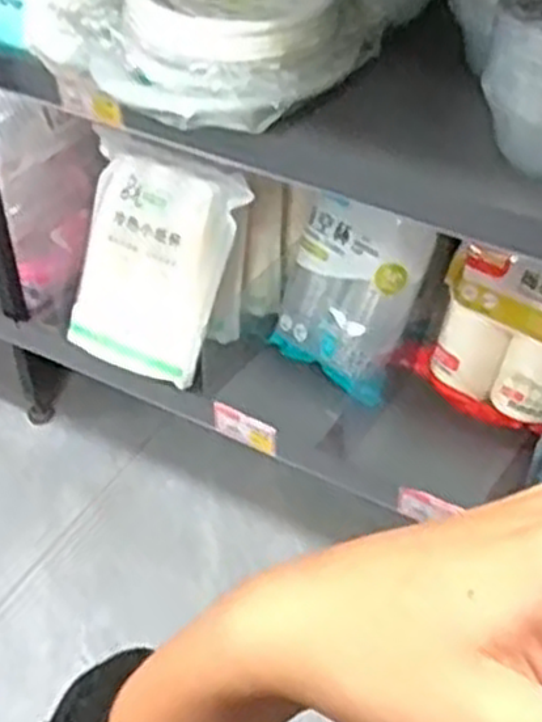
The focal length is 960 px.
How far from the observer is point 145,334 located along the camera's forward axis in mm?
968

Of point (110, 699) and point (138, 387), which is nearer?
point (110, 699)

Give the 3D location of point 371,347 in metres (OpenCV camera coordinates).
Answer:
(0.102, -0.013, 0.971)

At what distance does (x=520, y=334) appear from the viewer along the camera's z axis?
905 mm

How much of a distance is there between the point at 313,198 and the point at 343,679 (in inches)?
31.13

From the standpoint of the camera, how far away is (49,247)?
1.101 metres

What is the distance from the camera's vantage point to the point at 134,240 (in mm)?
962

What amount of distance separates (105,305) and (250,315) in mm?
165

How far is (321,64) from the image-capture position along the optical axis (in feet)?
2.645

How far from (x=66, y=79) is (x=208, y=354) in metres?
0.310

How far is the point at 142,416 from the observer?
1.176 m

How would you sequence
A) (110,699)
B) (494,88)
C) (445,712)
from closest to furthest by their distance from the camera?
1. (445,712)
2. (110,699)
3. (494,88)

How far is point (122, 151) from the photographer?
0.972 metres

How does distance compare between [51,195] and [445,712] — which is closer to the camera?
[445,712]

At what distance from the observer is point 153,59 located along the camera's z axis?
0.777 meters

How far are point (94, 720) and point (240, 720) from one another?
42 mm

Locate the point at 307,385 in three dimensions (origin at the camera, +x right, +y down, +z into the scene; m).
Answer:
(0.040, 0.028, 1.053)

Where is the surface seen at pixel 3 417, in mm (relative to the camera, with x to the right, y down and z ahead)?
(-325, 69, 1164)

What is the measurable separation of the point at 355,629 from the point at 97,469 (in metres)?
0.893

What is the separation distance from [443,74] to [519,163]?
0.177m

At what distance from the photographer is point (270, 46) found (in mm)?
771

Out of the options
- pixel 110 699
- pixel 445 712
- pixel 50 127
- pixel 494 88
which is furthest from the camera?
pixel 50 127

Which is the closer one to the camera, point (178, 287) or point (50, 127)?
point (178, 287)
